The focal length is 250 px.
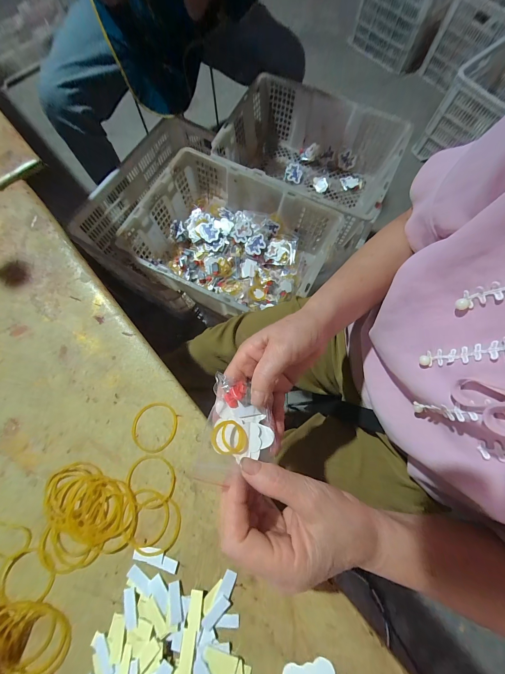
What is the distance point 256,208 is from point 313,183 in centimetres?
23.5

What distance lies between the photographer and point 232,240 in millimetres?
749

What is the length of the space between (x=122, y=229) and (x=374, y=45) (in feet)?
4.29

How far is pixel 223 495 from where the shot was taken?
196 millimetres

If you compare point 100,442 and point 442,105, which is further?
point 442,105

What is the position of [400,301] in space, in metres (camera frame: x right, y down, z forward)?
(0.164, -0.039, 0.282)

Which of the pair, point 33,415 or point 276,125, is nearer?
point 33,415

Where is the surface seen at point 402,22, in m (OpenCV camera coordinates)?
(0.614, -1.284, 1.040)

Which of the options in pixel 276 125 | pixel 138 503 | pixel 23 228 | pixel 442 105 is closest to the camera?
pixel 138 503

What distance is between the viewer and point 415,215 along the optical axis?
30.8 cm

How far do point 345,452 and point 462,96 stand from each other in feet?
4.52

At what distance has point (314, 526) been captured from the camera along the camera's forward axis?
0.592 feet

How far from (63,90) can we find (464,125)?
1.41 meters

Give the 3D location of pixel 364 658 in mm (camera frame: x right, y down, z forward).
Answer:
(98, 282, 223)

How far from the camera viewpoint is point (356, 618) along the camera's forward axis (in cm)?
23.3

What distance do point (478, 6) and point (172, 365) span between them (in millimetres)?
1857

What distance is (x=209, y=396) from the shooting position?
615mm

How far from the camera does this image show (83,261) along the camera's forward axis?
324mm

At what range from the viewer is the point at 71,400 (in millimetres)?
281

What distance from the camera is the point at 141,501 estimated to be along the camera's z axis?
255mm

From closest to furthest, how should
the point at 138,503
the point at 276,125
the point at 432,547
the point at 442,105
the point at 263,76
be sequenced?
the point at 432,547 < the point at 138,503 < the point at 263,76 < the point at 276,125 < the point at 442,105

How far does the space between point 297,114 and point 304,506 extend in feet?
3.24

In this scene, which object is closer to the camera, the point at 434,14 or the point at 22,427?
the point at 22,427
